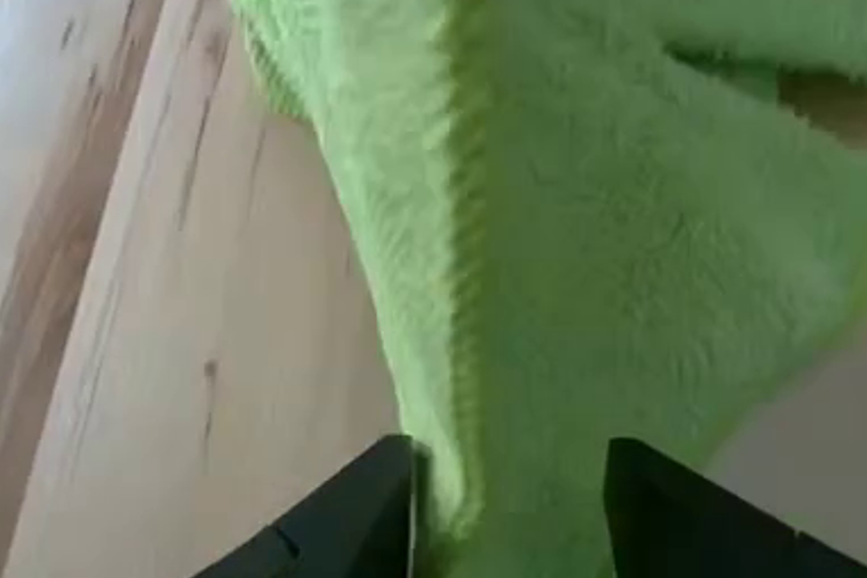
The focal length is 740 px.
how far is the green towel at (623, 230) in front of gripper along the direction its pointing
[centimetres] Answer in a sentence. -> To be level with the green towel at (623, 230), the gripper must still advance 3.2 centimetres.
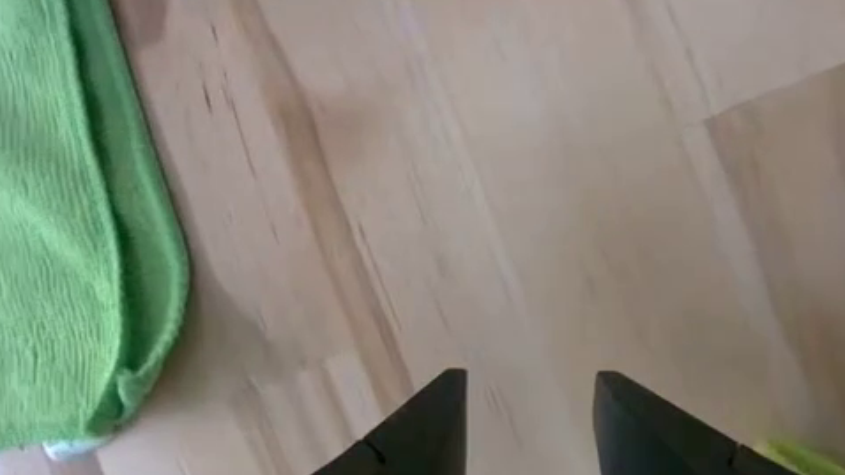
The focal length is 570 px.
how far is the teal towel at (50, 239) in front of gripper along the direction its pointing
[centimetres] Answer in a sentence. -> To be level with the teal towel at (50, 239), the gripper must still advance 5.5 centimetres.
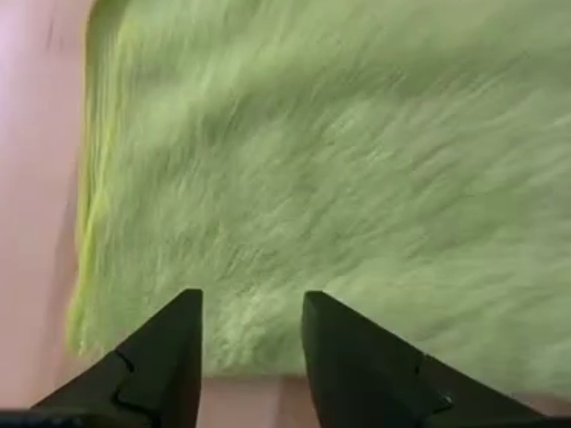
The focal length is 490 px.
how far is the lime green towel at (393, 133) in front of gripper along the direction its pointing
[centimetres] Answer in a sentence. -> To be level with the lime green towel at (393, 133), the gripper must still advance 4.4 centimetres.
